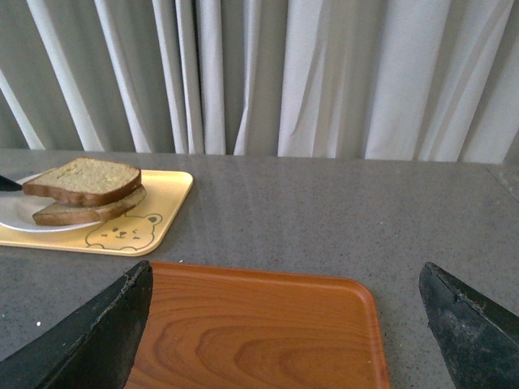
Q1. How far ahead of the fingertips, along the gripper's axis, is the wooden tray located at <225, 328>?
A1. around 6.3 inches

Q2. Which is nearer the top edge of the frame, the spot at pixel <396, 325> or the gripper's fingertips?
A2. the gripper's fingertips

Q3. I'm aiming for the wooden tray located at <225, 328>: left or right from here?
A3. left

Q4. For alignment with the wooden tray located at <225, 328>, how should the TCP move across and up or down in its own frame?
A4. 1.8 inches to the left, then 9.1 inches down

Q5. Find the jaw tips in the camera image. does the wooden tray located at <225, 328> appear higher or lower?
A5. lower

